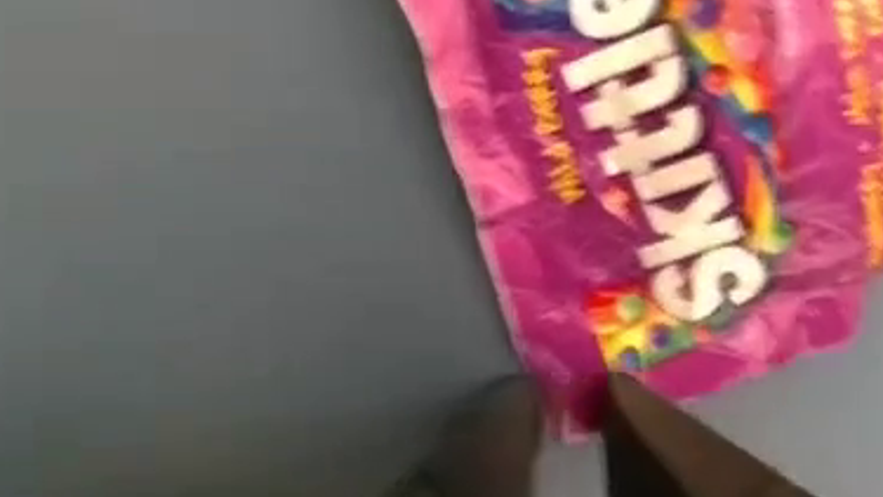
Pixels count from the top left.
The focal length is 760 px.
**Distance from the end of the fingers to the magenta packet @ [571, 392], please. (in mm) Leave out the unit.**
11

